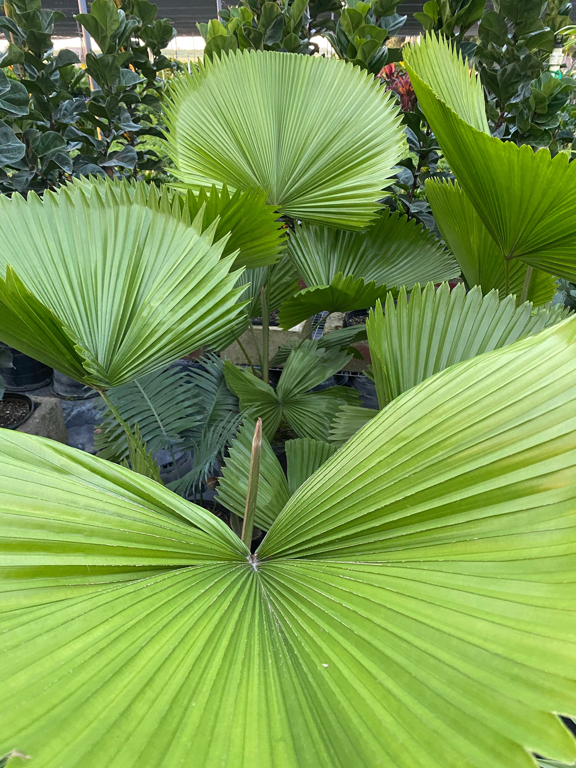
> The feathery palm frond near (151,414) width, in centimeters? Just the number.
19.6
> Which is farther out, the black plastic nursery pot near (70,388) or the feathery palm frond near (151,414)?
black plastic nursery pot
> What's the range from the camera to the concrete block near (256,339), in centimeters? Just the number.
260.7
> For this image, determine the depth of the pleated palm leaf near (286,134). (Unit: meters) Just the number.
1.559
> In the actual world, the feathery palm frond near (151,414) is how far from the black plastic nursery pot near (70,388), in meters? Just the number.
1.195
